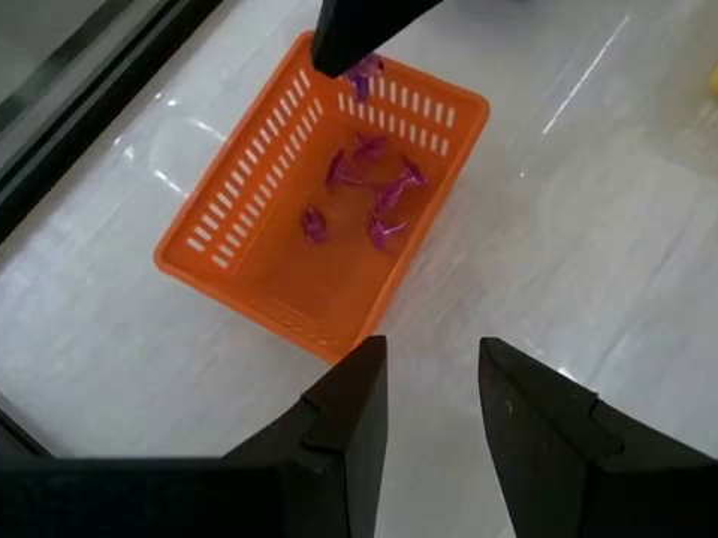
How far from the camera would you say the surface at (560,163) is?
about 11.4 inches
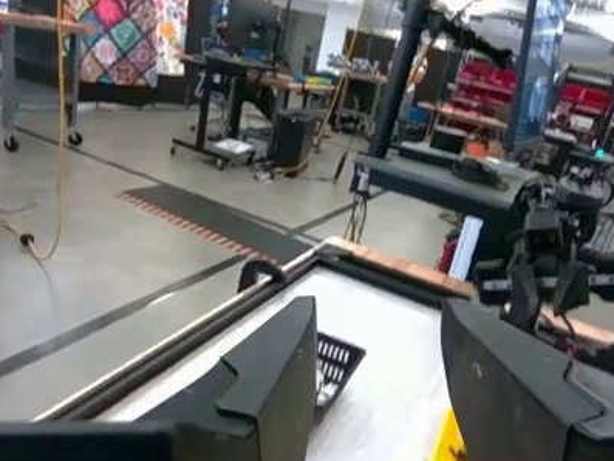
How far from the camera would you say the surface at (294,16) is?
about 218.9 inches
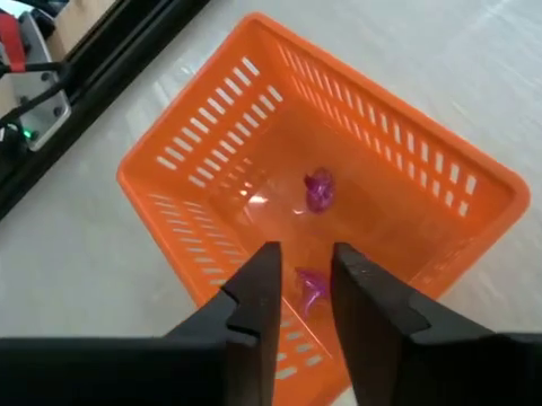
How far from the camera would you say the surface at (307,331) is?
about 7.1 inches
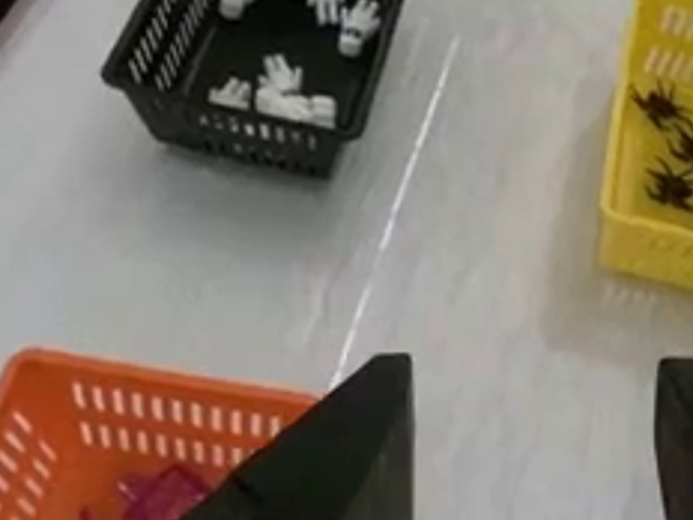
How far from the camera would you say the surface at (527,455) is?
about 15.3 inches
